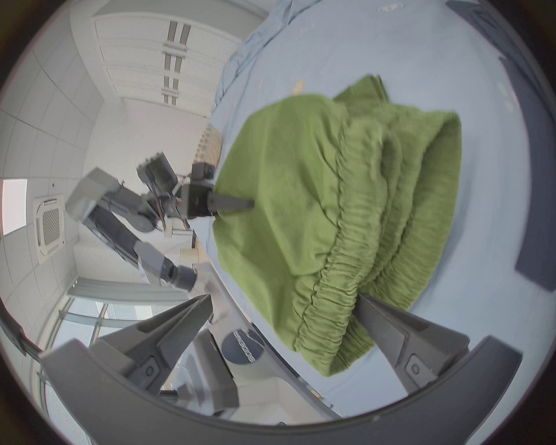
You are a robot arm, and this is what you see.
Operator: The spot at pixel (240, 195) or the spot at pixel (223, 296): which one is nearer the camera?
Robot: spot at pixel (240, 195)
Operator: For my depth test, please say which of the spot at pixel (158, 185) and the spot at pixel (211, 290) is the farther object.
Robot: spot at pixel (211, 290)
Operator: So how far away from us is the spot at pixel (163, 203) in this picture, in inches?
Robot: 9.2
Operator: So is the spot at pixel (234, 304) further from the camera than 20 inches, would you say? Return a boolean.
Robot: False
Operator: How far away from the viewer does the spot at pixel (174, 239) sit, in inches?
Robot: 122.5
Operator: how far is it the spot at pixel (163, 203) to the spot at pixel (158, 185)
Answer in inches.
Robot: 1.5
